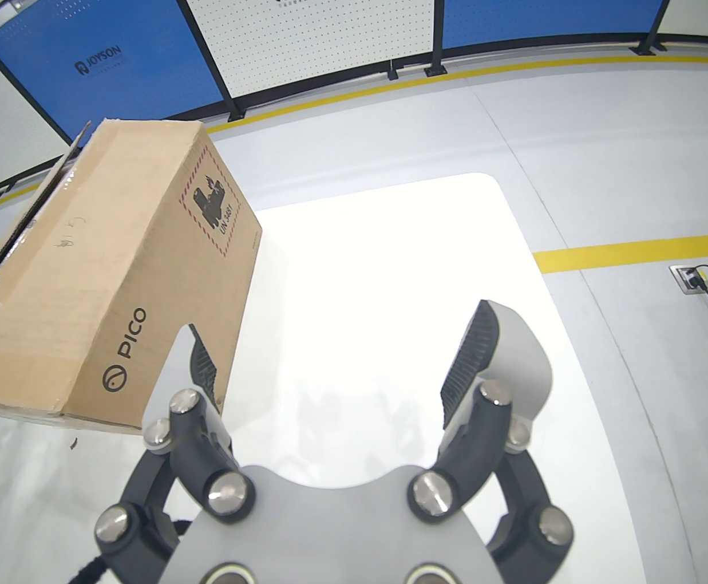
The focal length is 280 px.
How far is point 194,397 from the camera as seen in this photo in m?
0.077

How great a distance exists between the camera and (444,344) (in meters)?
0.291

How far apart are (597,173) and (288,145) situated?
1.650 m

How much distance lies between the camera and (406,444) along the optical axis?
0.252 meters

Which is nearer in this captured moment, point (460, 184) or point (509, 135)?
point (460, 184)

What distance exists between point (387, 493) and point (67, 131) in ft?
11.025

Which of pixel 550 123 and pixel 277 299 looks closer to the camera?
pixel 277 299

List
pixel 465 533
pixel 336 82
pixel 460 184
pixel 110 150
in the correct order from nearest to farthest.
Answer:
pixel 465 533 → pixel 110 150 → pixel 460 184 → pixel 336 82

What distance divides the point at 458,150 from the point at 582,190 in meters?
0.593

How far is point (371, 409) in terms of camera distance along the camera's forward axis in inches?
10.72

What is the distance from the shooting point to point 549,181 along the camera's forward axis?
1226 millimetres

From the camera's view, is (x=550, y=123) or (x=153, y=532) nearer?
(x=153, y=532)

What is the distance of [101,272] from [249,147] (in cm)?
192.4

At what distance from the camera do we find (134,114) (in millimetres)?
2006

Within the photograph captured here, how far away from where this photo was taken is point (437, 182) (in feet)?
1.312

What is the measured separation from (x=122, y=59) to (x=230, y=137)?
89.4 centimetres

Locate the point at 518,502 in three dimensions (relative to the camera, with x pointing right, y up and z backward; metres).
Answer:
(0.044, -0.056, -0.071)

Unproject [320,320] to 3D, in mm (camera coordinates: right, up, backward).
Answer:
(-42, -39, -329)

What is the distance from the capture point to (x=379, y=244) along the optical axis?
36.8cm

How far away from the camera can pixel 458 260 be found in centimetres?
33.4

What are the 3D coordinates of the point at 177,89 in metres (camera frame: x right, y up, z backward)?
(-1.298, 1.482, -1.886)

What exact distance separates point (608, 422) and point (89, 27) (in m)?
3.245

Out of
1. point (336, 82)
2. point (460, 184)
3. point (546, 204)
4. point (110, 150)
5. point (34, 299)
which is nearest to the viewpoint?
point (34, 299)
